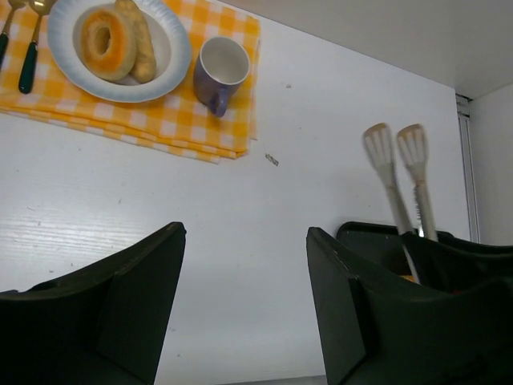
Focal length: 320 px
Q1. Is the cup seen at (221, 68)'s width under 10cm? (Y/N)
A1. Y

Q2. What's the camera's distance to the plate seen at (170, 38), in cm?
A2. 53.1cm or so.

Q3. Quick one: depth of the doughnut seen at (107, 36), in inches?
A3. Around 18.2in.

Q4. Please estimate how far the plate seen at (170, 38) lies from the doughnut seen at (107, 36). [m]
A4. Around 0.106m, point to point.

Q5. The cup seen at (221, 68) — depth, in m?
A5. That's 0.523m.

